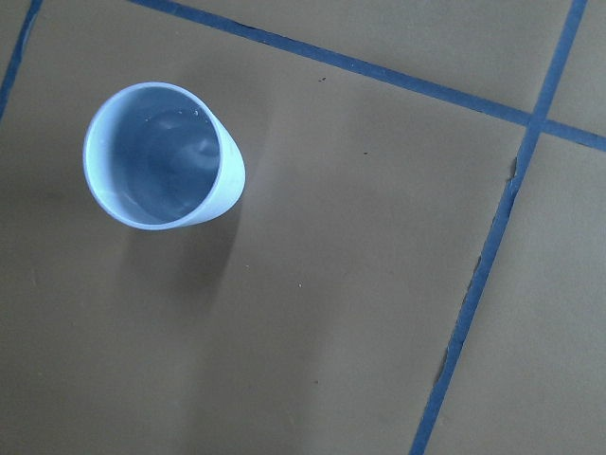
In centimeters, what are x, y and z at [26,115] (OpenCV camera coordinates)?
(-22.2, -8.9, 35.0)

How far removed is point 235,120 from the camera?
0.335 metres

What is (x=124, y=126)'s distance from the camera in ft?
0.848

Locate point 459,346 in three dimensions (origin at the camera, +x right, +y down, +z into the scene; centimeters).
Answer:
(11.3, 8.8, 31.9)

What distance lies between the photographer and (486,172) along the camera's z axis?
1.046 feet

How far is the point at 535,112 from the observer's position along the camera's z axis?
316 millimetres

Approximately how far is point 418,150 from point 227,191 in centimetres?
14.6

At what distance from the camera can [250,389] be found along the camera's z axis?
1.090 feet

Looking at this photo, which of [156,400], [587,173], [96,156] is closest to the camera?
[96,156]

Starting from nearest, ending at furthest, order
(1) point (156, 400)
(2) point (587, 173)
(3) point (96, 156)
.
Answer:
(3) point (96, 156)
(2) point (587, 173)
(1) point (156, 400)

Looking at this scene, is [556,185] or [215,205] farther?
[556,185]

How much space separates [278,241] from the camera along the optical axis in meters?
0.332

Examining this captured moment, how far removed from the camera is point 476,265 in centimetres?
31.9

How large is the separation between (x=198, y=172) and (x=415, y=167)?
0.529 feet

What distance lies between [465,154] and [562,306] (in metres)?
0.129

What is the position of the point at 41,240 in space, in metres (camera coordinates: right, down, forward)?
(-0.209, 0.011, 0.348)

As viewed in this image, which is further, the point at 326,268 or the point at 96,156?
the point at 326,268

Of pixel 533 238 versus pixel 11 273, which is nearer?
pixel 533 238

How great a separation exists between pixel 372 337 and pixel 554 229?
6.00 inches

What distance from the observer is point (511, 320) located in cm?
31.6

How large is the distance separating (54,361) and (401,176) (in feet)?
1.005

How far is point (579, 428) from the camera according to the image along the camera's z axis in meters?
0.312

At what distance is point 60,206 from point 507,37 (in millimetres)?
363
